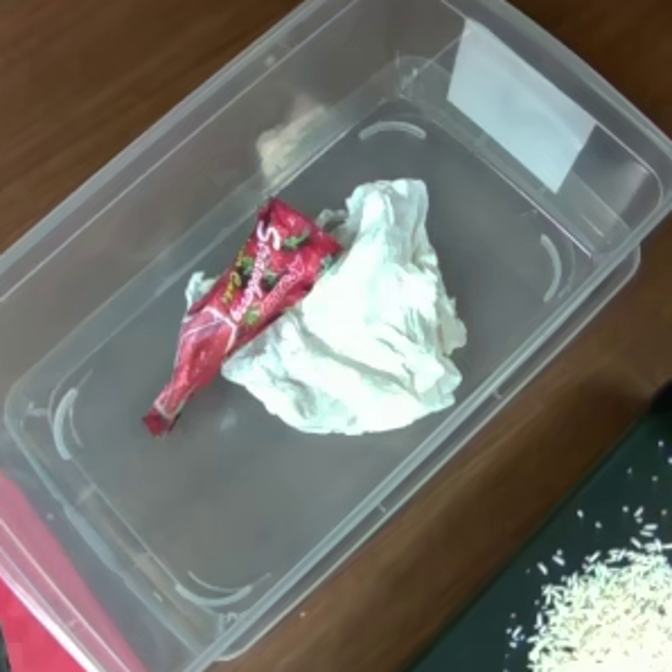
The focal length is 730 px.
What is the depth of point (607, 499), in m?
0.376
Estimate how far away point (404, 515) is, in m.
0.382
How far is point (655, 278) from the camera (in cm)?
41.1
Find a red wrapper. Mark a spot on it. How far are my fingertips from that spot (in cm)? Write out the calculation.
Where the fingertips would meet: pixel (354, 648), depth ≈ 9.5 cm
Red wrapper: pixel (289, 249), depth ≈ 37.9 cm
Forward = object depth - fingertip depth = 37.9 - 9.5 = 28.4 cm
Right of the fingertips ≈ -3.4 cm
Down from the fingertips ≈ -10.2 cm
Total distance = sqrt(forward^2 + right^2 + down^2) = sqrt(28.4^2 + (-3.4)^2 + (-10.2)^2) = 30.4 cm
